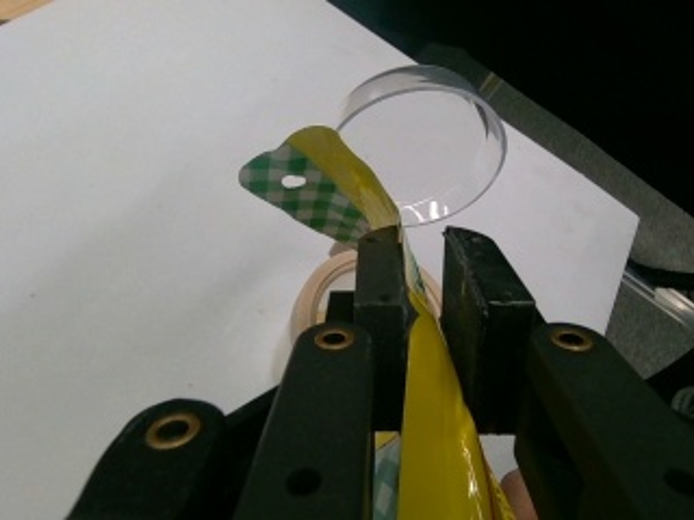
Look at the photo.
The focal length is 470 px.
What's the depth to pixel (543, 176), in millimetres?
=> 426
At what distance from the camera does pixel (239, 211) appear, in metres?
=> 0.334
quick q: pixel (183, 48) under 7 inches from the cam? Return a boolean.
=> false
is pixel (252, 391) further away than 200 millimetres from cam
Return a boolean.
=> true
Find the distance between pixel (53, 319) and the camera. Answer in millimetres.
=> 275
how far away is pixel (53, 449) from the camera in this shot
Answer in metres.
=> 0.248
